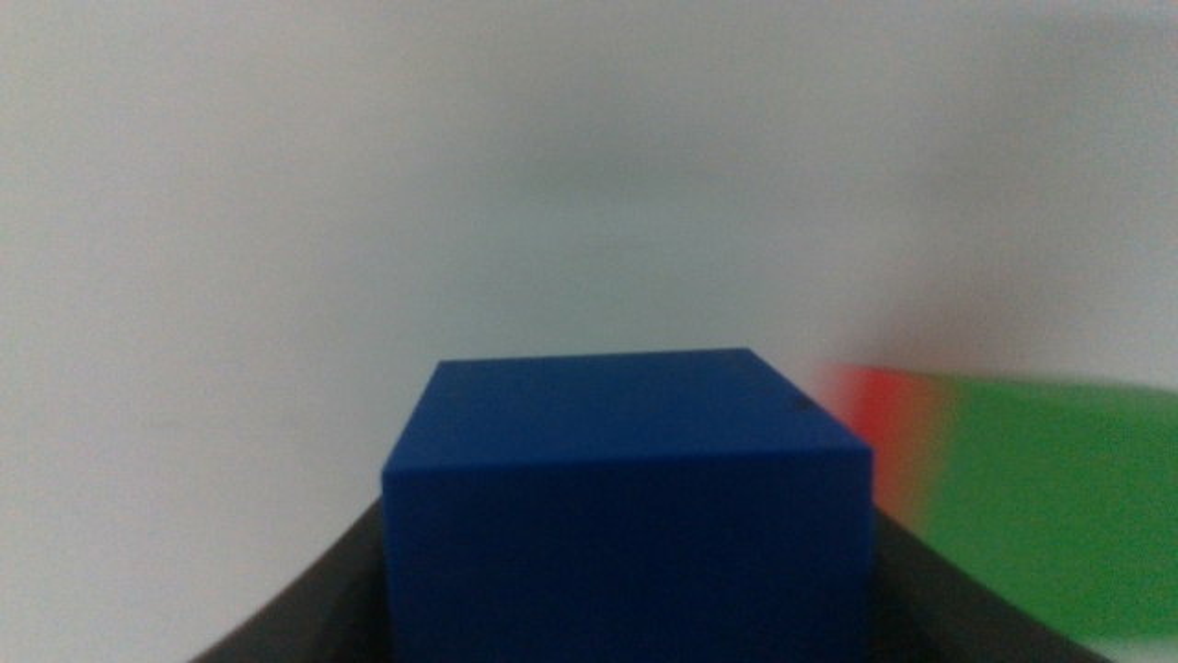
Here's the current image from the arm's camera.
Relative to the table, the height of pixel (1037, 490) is 9.3 cm.
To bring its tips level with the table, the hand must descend 11.6 cm.
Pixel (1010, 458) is 8.8 cm above the table.
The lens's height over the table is 22.8 cm.
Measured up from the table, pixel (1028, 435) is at 9.0 cm.
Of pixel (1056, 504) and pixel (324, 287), pixel (324, 287) is lower.
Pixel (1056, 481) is 9.5 cm above the table.
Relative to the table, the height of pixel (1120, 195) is 0.0 cm.
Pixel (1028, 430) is 9.0 cm above the table.
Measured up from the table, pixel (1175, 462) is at 10.3 cm.
